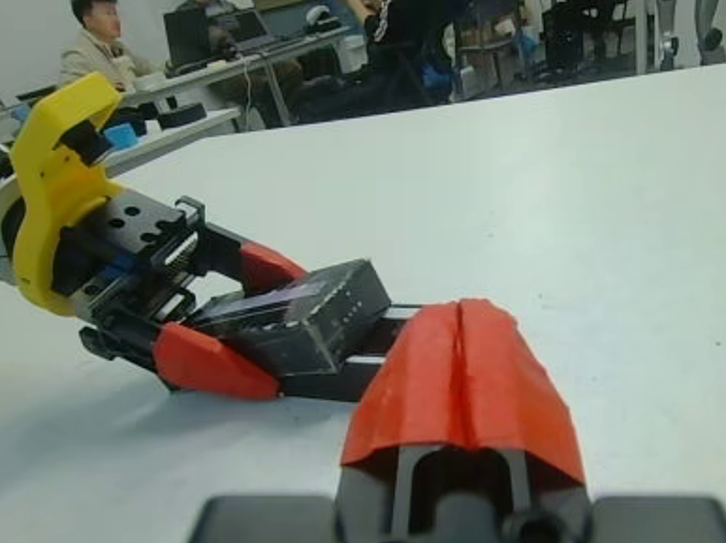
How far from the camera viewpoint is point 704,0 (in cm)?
215.6

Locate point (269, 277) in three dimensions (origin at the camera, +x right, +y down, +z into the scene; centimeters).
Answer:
(-4.5, 0.4, 29.0)

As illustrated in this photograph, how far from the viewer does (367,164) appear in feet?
1.916

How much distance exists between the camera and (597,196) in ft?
1.182

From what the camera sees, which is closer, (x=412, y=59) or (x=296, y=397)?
(x=296, y=397)

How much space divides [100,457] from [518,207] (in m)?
0.282

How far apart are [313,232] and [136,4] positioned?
3.248 meters

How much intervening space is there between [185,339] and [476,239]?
0.608ft

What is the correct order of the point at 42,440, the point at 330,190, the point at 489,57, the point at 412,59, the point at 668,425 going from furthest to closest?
the point at 489,57 → the point at 412,59 → the point at 330,190 → the point at 42,440 → the point at 668,425

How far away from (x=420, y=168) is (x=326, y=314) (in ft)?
1.032

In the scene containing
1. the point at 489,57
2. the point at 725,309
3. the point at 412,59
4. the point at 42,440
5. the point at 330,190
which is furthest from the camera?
the point at 489,57

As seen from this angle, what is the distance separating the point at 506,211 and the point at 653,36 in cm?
260.1

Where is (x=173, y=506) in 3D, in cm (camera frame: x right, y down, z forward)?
(-7.2, 8.9, 21.5)

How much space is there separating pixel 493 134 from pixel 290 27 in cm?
310.4

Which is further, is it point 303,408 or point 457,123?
point 457,123

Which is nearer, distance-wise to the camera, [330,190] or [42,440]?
[42,440]

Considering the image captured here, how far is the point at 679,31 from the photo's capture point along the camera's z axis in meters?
2.405

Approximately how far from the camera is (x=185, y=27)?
2765 mm

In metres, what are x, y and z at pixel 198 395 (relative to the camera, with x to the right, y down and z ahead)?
(-0.080, 0.062, 0.286)

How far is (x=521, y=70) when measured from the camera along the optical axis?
3.343 m

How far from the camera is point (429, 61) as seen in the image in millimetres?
2196

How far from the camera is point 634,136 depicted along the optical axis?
1.436 feet

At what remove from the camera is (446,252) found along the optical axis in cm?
35.2
